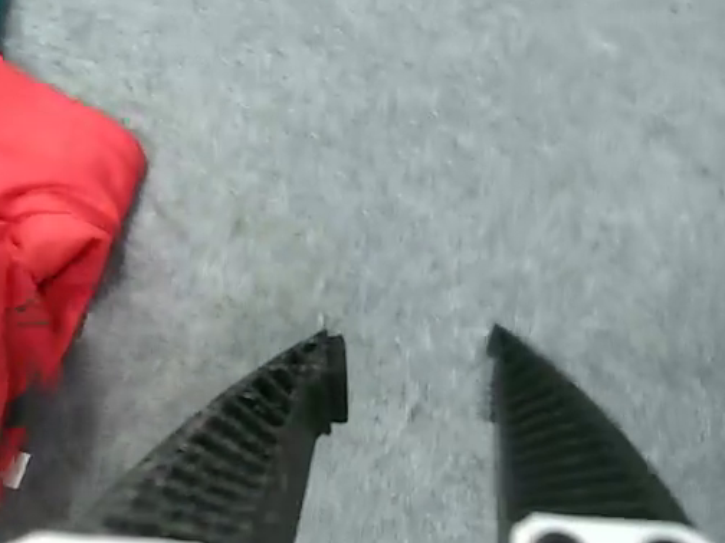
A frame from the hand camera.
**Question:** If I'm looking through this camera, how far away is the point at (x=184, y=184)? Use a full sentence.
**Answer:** The range from the camera to the point at (x=184, y=184) is 12.3 inches.

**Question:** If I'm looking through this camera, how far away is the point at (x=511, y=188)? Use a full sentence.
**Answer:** The range from the camera to the point at (x=511, y=188) is 12.1 inches.

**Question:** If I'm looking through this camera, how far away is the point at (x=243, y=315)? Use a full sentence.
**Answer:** The range from the camera to the point at (x=243, y=315) is 11.8 inches.

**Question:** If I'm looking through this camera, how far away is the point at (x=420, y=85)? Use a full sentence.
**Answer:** The range from the camera to the point at (x=420, y=85) is 12.4 inches.

